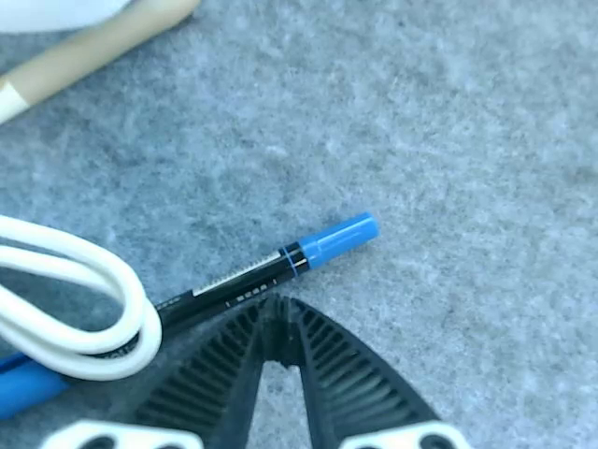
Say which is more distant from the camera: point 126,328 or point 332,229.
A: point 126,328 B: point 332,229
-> B
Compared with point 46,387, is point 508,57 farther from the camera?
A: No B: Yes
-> B
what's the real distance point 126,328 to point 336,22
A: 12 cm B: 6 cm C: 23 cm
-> A
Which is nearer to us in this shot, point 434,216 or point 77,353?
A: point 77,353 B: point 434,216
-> A
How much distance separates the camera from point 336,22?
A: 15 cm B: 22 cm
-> A
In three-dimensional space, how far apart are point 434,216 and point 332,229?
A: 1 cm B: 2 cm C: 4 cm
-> C
